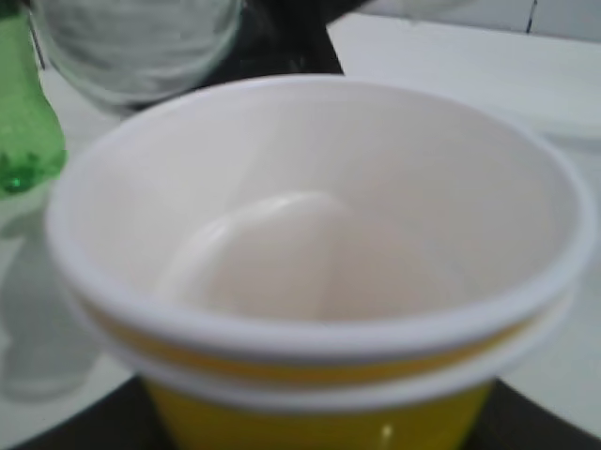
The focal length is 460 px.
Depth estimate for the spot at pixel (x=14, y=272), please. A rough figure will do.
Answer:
208 mm
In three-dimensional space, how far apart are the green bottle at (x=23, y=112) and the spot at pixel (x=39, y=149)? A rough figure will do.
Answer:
21 mm
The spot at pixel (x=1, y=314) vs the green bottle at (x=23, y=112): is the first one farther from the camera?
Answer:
no
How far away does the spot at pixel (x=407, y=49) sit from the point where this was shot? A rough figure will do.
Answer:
489 mm
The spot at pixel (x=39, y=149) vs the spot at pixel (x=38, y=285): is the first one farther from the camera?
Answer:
yes
